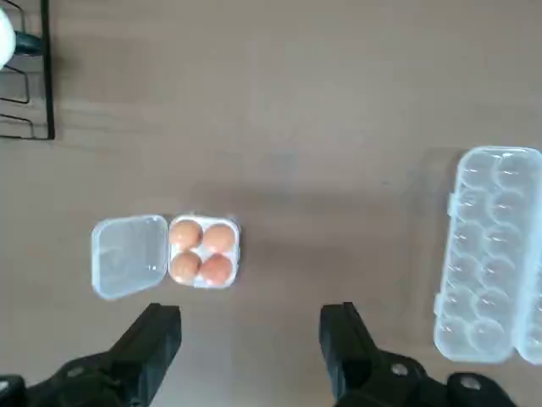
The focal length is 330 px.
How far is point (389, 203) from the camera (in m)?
0.48
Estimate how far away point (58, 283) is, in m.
0.54
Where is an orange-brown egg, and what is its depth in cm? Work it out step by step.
Pixel: (215, 270)
Edge pixels: (206, 280), (228, 259)
Apparent size = √((228 − 206)² + (280 − 259)²) = 30 px
True size ≈ 4.2 cm
Distance from the camera = focal length × true size ÷ apparent size = 330 × 4.2 ÷ 30 = 46.2 cm
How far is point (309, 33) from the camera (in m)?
0.45
